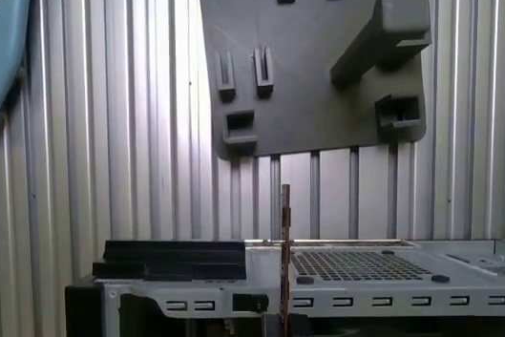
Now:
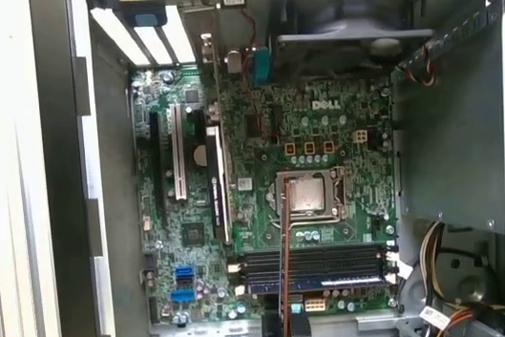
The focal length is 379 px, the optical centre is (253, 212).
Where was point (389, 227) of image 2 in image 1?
out of view
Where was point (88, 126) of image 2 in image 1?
out of view
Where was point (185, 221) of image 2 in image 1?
out of view
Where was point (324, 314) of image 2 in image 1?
out of view
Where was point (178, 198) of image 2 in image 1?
out of view
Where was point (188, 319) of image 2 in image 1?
out of view
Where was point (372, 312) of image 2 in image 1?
out of view
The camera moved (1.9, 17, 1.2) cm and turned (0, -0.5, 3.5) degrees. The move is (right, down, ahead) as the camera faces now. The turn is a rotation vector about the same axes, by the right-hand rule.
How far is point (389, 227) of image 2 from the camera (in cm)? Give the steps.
Match in image 1: out of view, so can't triangulate
Depth ≈ 36.6 cm
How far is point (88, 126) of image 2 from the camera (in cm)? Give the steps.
Match in image 1: out of view, so can't triangulate
Depth ≈ 20.4 cm
